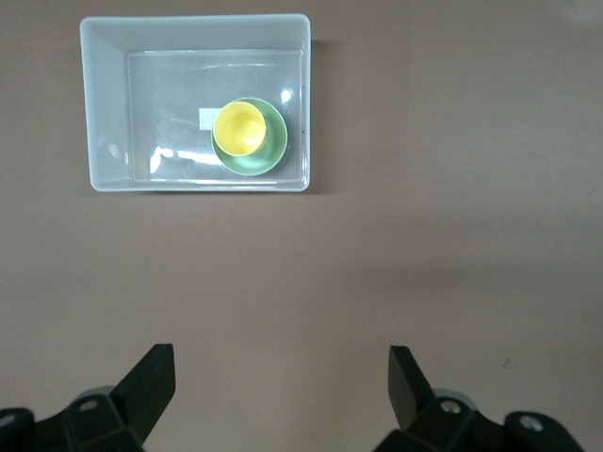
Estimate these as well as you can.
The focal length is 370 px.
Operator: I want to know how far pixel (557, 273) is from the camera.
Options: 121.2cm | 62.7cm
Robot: 62.7cm
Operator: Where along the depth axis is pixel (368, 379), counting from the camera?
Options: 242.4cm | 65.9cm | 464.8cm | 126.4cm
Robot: 65.9cm
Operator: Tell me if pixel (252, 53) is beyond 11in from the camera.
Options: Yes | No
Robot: Yes
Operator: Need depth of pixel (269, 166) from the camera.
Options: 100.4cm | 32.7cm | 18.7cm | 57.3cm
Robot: 57.3cm
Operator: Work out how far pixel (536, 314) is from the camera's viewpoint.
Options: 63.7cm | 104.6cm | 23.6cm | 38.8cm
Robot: 63.7cm
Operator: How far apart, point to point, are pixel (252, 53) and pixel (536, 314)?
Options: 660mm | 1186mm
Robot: 660mm
